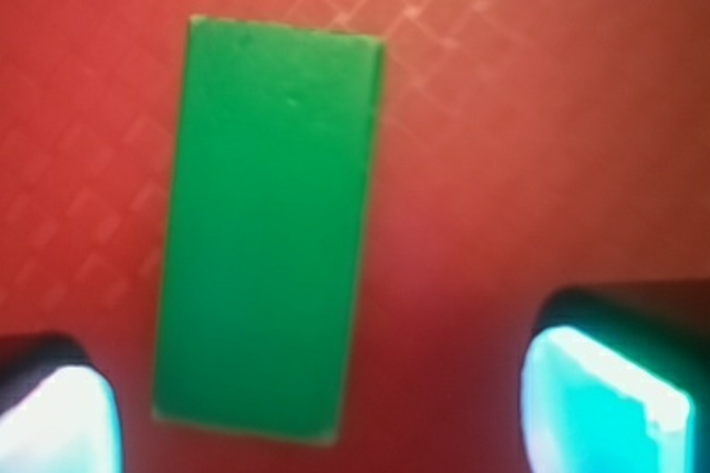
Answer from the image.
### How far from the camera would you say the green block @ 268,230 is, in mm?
84 mm

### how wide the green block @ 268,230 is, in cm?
2.9 cm

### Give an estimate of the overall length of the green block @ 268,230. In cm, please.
6.1 cm

